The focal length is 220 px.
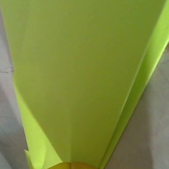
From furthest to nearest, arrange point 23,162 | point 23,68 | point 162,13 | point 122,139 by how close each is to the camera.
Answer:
point 23,162
point 23,68
point 122,139
point 162,13

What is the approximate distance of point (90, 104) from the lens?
0.072 m

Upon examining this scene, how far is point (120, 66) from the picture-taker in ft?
0.193

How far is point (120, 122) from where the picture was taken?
0.217 ft

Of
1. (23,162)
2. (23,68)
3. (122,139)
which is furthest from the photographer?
(23,162)

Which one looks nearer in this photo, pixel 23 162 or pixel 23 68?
pixel 23 68

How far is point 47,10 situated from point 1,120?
85 mm

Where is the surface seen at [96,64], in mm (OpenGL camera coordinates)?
(3, 6, -64)

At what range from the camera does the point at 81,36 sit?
2.55 inches

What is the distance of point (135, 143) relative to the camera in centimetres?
6.5

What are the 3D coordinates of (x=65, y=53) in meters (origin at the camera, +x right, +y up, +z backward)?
(-0.006, 0.010, -0.072)

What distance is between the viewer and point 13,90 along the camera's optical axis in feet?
0.349

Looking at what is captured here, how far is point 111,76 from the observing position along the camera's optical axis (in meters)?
0.062

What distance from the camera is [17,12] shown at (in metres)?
0.081

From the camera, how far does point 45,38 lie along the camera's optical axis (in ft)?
0.249

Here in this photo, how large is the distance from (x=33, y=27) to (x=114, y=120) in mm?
43

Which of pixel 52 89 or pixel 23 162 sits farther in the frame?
pixel 23 162

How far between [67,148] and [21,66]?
0.129 feet

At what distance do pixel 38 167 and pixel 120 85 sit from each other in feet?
0.246

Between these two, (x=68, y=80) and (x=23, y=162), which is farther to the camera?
(x=23, y=162)

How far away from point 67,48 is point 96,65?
0.040 feet

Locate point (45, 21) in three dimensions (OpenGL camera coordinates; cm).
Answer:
(-1.3, 2.1, -7.3)

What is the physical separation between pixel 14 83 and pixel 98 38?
0.183 feet
